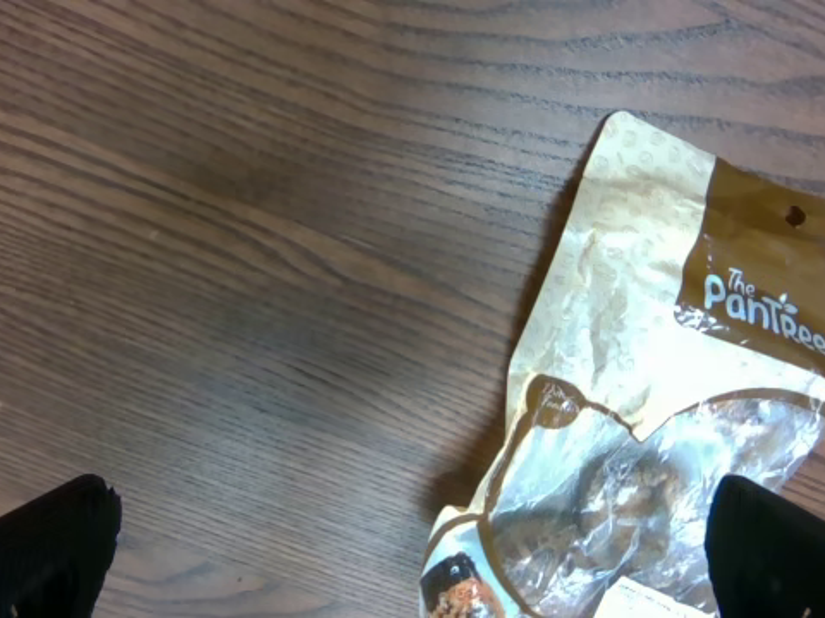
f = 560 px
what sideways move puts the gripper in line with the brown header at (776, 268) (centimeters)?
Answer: right 13.3 cm
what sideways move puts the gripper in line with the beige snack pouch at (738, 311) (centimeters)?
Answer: right 11.7 cm
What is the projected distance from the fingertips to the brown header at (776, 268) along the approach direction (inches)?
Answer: 4.4 in
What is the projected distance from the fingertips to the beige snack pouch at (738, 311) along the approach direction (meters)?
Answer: 0.103 m
